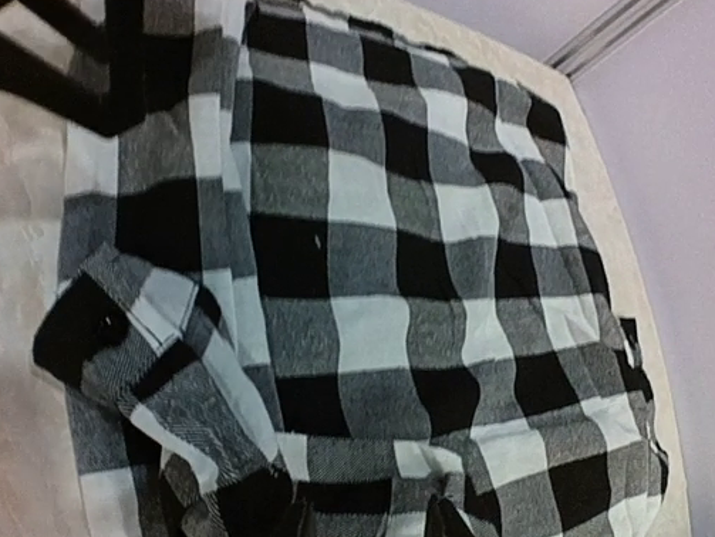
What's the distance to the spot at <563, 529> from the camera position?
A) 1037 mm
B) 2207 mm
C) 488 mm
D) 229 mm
D

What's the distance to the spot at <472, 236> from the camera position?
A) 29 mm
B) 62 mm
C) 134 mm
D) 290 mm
D

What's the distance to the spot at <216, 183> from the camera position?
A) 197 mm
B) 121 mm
A

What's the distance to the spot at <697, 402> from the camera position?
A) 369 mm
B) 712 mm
A

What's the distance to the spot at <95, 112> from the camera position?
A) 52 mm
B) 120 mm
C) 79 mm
B

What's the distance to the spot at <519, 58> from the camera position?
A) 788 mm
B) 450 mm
B

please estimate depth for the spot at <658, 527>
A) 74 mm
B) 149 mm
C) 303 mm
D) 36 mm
C

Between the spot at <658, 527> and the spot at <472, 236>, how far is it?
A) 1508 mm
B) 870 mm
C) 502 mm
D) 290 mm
D

